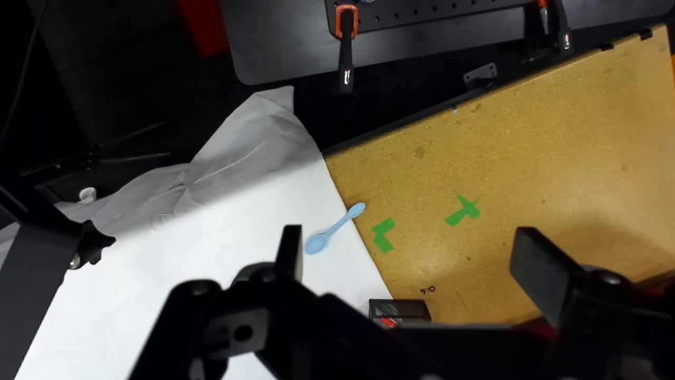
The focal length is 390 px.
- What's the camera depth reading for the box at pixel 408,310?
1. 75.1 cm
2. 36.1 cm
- 1
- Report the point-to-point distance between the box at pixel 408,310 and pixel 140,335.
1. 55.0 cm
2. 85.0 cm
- 1
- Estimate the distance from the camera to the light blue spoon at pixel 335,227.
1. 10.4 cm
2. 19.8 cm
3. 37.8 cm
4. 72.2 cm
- 4
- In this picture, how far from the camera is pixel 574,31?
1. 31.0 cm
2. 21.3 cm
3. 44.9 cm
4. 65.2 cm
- 4
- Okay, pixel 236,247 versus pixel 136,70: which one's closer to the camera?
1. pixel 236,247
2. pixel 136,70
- 1
